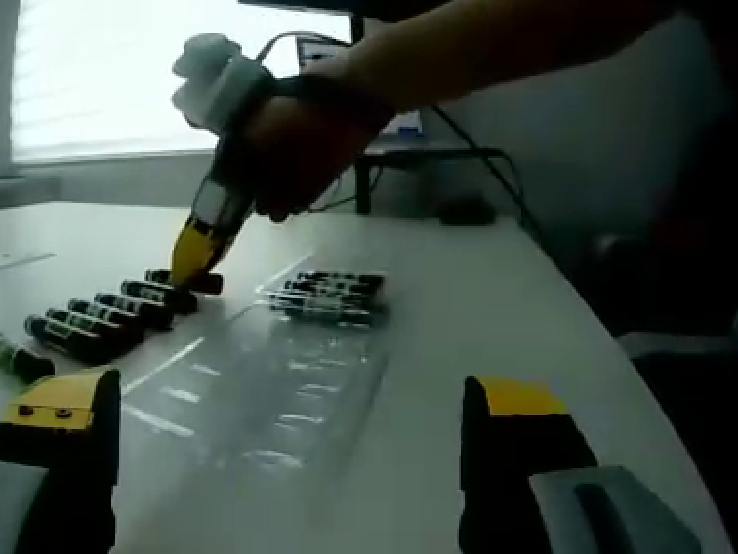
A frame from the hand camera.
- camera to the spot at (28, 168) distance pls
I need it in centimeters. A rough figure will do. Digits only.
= 132
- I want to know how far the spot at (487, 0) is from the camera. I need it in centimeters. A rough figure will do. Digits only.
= 24
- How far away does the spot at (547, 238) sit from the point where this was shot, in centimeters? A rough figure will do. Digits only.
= 108
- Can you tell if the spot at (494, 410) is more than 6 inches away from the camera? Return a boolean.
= false
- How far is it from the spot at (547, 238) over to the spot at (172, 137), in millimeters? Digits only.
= 1200
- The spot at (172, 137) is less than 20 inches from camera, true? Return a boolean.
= false
